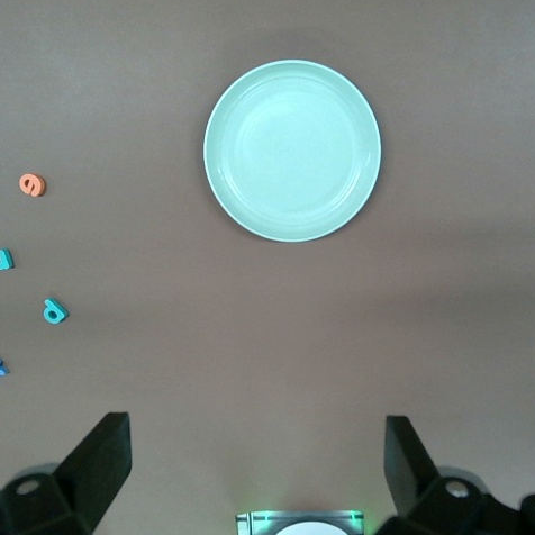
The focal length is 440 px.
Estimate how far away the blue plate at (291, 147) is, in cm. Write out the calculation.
Physical span ≈ 19.7 cm
Opposite edges: (292, 61), (292, 241)
Span in the image = 241 - 61 = 180 px
Depth = focal length × physical span / span in the image = 440 × 19.7 / 180 = 48.2 cm
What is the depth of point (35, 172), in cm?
51.9
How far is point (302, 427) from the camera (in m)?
0.616
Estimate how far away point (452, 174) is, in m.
0.513
